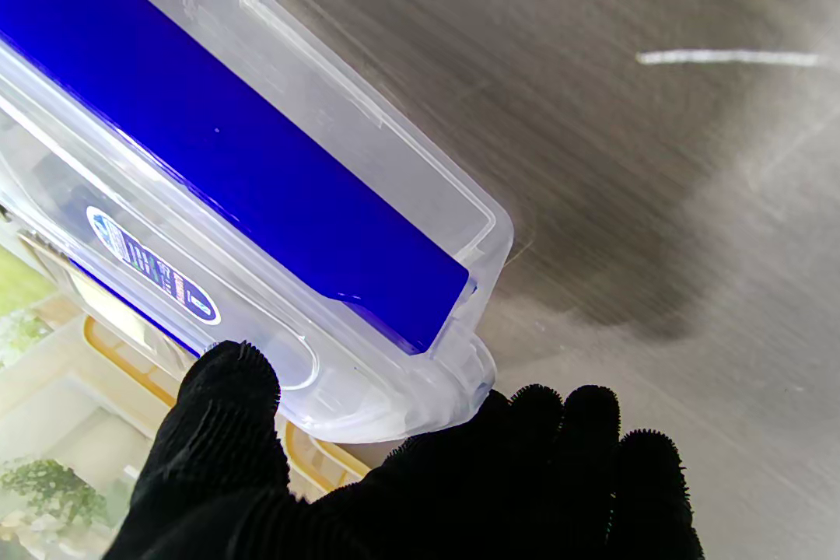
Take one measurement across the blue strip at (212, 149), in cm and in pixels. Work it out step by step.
True size ~ 2.5 cm
Edges: (185, 183), (257, 94)
Apparent size = sqrt((257 - 185)**2 + (183 - 94)**2) = 114 px
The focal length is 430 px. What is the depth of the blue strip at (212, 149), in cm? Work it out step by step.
Depth = focal length * true size / apparent size = 430 * 2.5 / 114 = 9.4 cm
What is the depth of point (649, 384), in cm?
17.4
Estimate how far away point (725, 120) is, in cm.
9.5
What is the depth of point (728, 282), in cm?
12.4
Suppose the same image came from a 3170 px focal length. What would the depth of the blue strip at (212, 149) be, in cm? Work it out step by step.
Depth = focal length * true size / apparent size = 3170 * 2.5 / 114 = 69.5 cm
